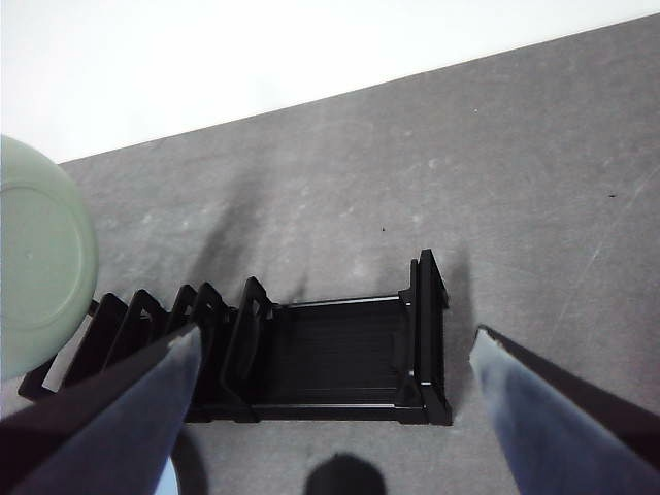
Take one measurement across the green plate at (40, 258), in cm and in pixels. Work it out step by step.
Physical span ≈ 15.8 cm
Opposite edges: (49, 159), (49, 359)
Span in pixels = 359 − 159 = 200 px
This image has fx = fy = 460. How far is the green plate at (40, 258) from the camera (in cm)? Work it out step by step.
Distance from the camera = focal length × physical span ÷ span in pixels = 460 × 15.8 ÷ 200 = 36.3 cm
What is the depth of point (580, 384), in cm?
9.6
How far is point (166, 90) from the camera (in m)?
0.756
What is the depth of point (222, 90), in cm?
74.6
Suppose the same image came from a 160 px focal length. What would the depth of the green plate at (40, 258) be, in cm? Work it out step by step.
Distance from the camera = focal length × physical span ÷ span in pixels = 160 × 15.8 ÷ 200 = 12.6 cm
